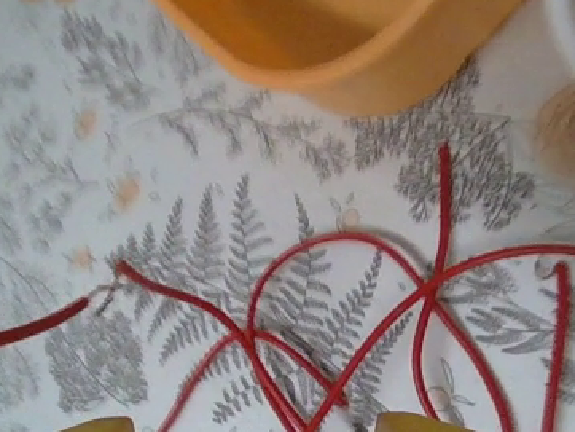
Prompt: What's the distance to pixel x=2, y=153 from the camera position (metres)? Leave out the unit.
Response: 0.375

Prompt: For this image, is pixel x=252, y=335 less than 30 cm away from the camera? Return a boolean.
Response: True

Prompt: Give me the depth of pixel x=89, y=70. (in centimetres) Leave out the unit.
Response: 35.0

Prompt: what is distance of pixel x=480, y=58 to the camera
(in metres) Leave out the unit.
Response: 0.235

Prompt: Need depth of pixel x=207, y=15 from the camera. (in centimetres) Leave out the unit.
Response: 25.3

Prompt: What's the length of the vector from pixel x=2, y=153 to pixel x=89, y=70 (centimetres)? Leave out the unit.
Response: 8.2

